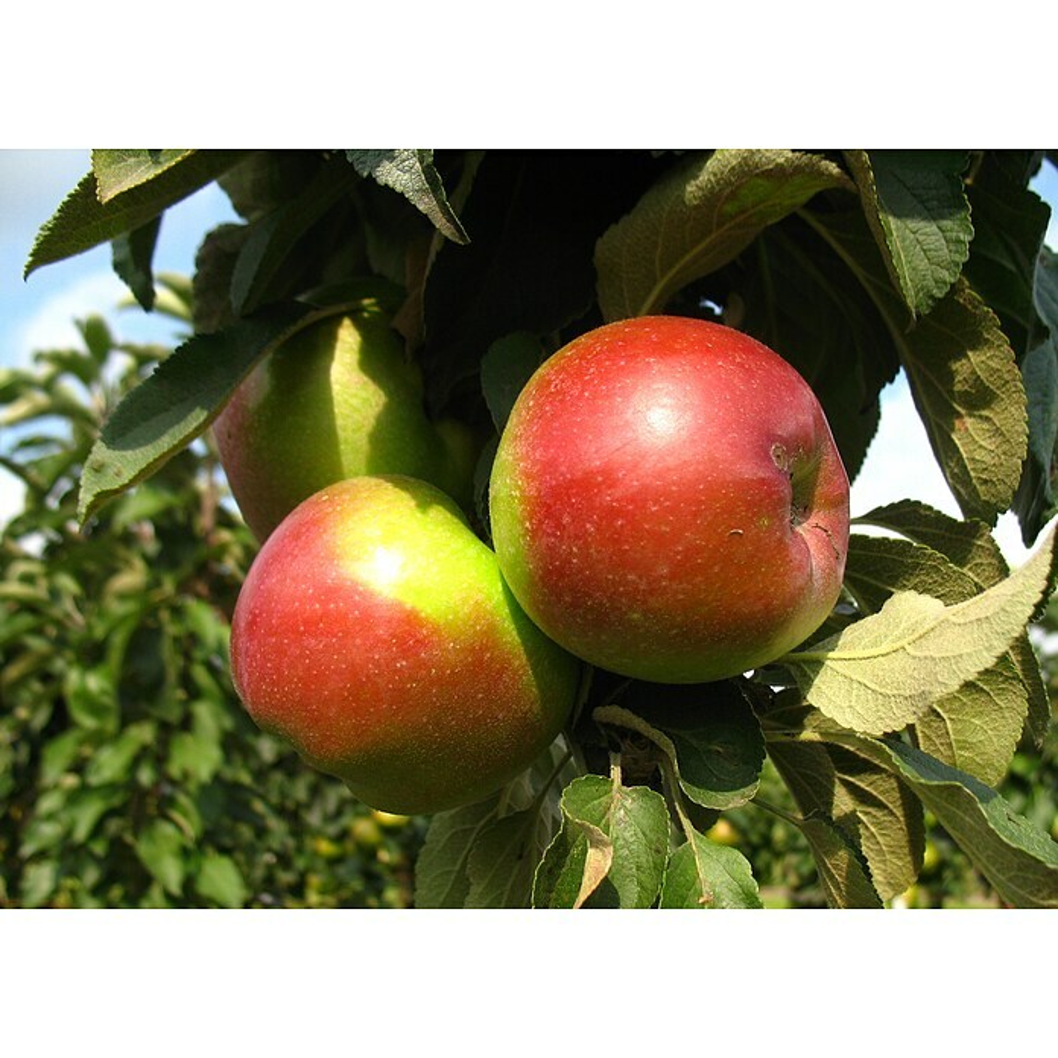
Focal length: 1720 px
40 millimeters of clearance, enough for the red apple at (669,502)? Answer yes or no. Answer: No
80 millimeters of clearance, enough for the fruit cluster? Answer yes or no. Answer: No
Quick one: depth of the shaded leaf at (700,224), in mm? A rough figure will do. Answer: 371 millimeters
